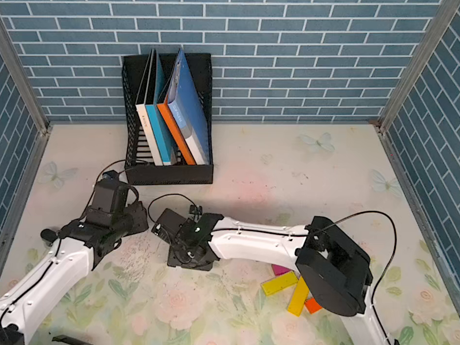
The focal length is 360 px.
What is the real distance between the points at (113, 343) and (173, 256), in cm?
23.4
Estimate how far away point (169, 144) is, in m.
0.970
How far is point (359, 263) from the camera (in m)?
0.548
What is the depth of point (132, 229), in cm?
78.1
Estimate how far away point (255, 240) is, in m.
0.597
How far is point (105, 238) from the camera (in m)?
0.617
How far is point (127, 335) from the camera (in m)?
0.814
